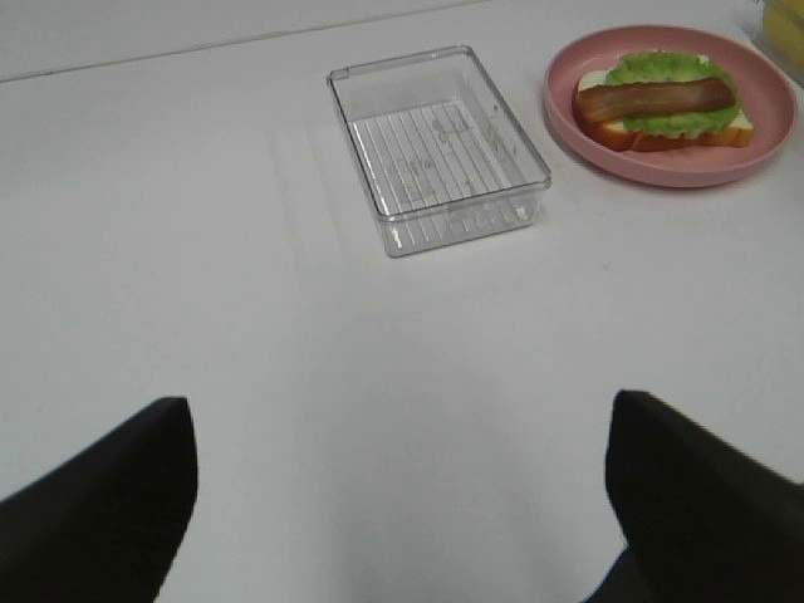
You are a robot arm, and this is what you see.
The longest visible dimension of the bacon strip is 127 millimeters.
